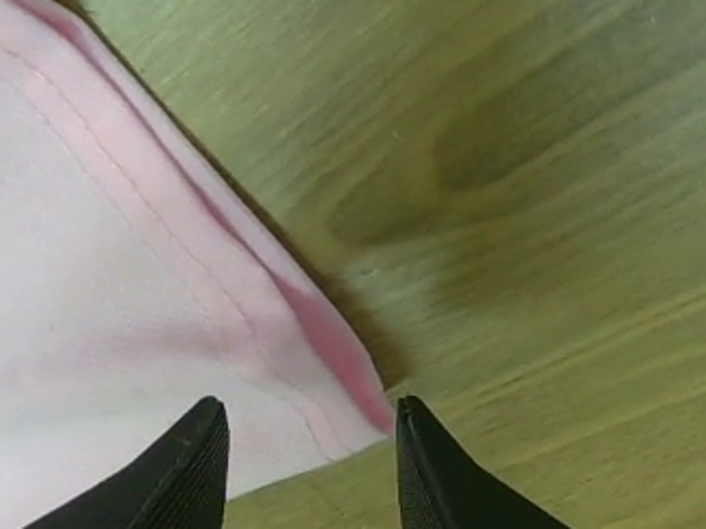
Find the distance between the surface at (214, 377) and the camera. 18.2cm
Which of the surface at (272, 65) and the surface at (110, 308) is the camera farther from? the surface at (110, 308)
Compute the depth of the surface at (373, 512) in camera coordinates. 19.4cm
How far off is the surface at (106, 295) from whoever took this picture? 17.7cm
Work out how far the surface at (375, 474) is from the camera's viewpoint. 18.9cm
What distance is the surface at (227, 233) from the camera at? 16.5cm
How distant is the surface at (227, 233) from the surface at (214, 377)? 3.6cm
